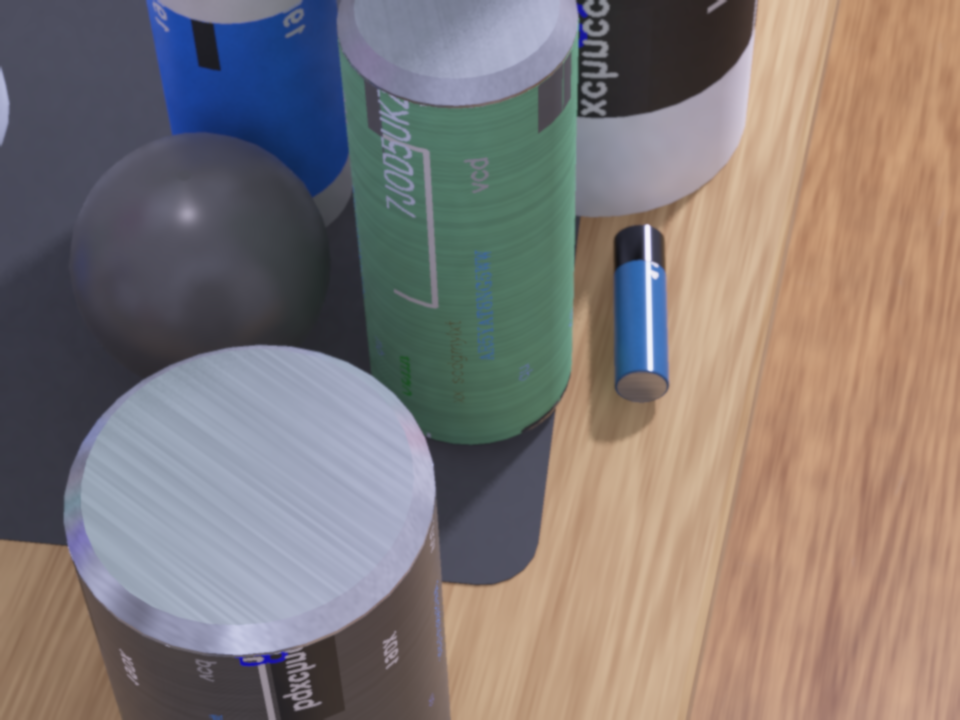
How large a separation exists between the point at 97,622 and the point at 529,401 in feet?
0.513

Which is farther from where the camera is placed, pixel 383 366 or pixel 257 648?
pixel 383 366

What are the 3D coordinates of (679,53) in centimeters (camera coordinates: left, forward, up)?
(-5.2, 58.2, 8.0)

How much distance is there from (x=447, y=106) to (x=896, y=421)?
3.635ft

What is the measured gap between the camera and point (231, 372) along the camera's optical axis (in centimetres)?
45.9

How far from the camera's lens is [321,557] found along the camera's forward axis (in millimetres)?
432

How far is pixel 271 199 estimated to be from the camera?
0.554 meters

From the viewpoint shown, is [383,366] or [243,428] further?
[383,366]

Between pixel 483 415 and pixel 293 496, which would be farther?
pixel 483 415

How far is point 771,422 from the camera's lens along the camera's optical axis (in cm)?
154.1

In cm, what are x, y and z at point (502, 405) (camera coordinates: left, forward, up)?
(-0.6, 56.3, -1.1)

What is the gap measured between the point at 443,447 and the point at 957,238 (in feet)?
3.683

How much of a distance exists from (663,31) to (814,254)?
3.533 ft

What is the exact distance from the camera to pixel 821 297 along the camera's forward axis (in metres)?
1.607

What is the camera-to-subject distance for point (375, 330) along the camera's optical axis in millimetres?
559

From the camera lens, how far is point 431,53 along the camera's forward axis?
479 millimetres

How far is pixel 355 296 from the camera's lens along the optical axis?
2.006 ft
